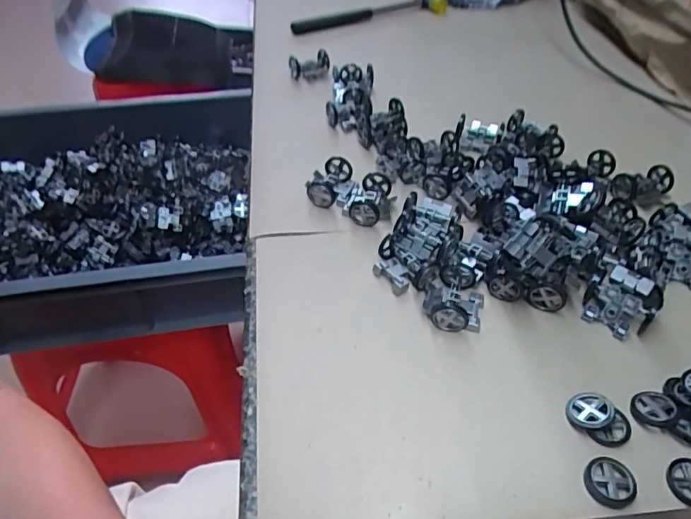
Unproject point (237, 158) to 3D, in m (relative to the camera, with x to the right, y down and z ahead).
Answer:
(-0.179, -0.167, 0.856)

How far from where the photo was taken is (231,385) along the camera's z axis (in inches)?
30.90

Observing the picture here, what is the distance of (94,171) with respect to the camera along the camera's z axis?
77.2 centimetres

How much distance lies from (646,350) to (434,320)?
0.500ft

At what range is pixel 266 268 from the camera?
42.8cm

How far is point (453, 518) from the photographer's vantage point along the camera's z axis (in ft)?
0.957

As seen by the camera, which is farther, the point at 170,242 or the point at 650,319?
the point at 170,242

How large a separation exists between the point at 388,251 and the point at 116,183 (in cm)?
51.7

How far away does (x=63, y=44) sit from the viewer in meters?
1.123

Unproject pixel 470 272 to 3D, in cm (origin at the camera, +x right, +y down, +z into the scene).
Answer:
(9.7, 1.0, 40.0)

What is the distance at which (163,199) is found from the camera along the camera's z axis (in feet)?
2.383

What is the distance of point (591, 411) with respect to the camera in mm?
324

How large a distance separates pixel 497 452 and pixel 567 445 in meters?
0.044

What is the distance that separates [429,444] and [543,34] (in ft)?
2.342

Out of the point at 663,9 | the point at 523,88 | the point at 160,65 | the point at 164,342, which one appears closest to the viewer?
the point at 663,9

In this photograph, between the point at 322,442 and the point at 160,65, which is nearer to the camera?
the point at 322,442

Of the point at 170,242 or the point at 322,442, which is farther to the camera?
the point at 170,242

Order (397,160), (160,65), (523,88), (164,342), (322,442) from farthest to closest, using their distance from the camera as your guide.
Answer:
1. (160,65)
2. (523,88)
3. (164,342)
4. (397,160)
5. (322,442)

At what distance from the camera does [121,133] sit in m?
0.829

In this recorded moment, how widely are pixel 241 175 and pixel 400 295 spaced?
50.4cm

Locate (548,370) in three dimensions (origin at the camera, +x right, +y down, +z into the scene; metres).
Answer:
(0.141, 0.077, 0.358)

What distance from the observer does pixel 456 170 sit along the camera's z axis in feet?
1.525

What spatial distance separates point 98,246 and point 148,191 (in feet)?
0.352
